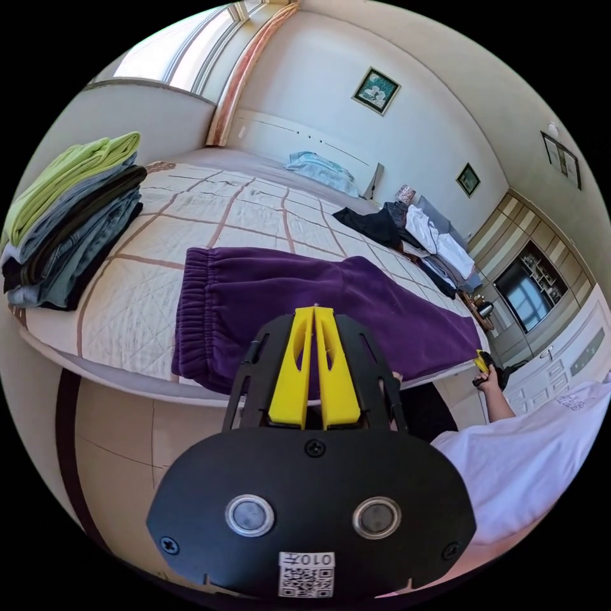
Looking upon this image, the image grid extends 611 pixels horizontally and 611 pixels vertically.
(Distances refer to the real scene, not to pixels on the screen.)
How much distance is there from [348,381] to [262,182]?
104.5 centimetres

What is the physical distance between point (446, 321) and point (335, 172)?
1.915 metres

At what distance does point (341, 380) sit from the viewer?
2.95 inches

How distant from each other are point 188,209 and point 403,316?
68.4 cm

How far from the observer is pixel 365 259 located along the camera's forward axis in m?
0.455

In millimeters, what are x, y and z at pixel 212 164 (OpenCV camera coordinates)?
(-585, -909, 789)

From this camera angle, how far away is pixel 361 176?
1.942 meters

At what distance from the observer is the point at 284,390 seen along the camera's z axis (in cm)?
7.1

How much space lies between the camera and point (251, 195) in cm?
60.6

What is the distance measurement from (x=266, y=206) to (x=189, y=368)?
23.72 inches

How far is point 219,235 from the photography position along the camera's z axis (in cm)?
37.3

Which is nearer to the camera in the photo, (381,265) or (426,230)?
(381,265)

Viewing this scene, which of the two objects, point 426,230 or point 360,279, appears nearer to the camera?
point 360,279

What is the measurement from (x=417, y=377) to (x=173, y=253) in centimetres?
63.6

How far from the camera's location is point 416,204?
7.163 ft

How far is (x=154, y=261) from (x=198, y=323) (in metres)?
0.187

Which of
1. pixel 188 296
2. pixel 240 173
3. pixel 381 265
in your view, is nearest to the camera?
pixel 188 296

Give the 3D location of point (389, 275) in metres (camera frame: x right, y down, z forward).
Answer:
(0.303, -0.128, 0.604)

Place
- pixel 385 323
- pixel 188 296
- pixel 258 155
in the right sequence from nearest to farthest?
pixel 188 296, pixel 385 323, pixel 258 155

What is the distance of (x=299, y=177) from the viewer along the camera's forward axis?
1296mm

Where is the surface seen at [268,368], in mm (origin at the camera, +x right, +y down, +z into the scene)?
(-18, 26, 80)

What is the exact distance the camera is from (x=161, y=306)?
22.1 cm

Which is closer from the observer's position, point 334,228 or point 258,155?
point 334,228
